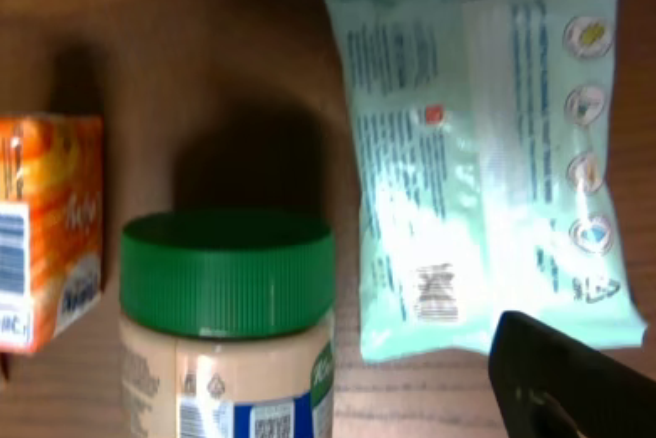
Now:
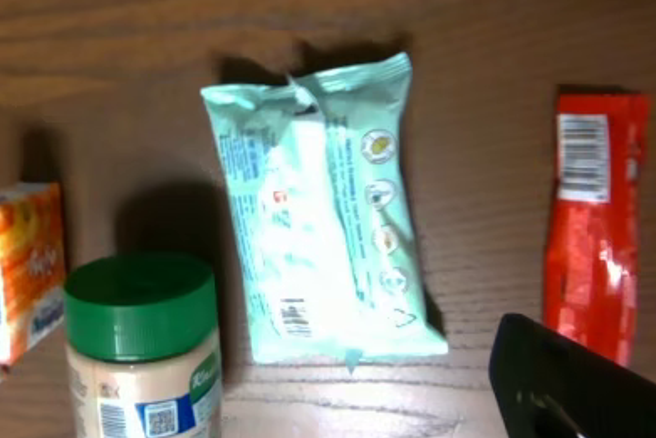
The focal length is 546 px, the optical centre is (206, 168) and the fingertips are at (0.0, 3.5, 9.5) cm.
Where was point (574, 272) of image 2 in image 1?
out of view
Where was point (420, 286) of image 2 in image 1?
[622, 244]
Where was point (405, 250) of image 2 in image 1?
[607, 192]
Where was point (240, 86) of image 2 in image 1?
out of view
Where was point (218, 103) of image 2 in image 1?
out of view
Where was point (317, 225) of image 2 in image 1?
[485, 155]
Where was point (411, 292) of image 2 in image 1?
[615, 251]
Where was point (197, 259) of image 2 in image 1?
[294, 213]
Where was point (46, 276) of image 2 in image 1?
[83, 233]
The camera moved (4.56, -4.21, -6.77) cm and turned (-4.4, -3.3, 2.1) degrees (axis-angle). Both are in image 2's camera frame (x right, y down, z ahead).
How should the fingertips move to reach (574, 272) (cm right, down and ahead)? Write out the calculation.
Same point in image 1: out of view, so can't triangulate
Depth by eye ≈ 21.2 cm
Right of the camera ≈ 14.5 cm
Down from the camera ≈ 4.1 cm
From the fingertips = (right, down, depth) - fingertips = (14.5, 4.1, 21.2) - (0.0, 3.5, 9.5) = (14.5, 0.6, 11.7) cm
Between the fingers? no
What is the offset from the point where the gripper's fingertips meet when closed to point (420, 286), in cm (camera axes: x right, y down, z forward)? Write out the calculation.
Same point in image 1: (622, 244)
Lens distortion: small
Corrected for the turn = (622, 244) rotated by (4.4, 3.3, -2.1) degrees = (673, 188)
Shift in x = 673 - 420 = 253 px
Pixels from centre = 673 - 206 = 467 px
Depth = (focal length × move right - pixels from centre × move ahead) / shift = (546 × 4.56 - 467 × (-6.77)) / 253 = (2489.76 - (-3161.59)) / 253 = 5651.35 / 253 = 22.3 cm
Right of the camera = (x - centre x) × depth / focal length = (420 - 206) × 22.3 / 546 = 8.7 cm
Down from the camera = (y - centre y) × depth / focal length = (286 - 168) × 22.3 / 546 = 4.8 cm
From the fingertips = (right, down, depth) - fingertips = (8.7, 4.8, 22.3) - (0.0, 3.5, 9.5) = (8.7, 1.3, 12.8) cm
Between the fingers? no
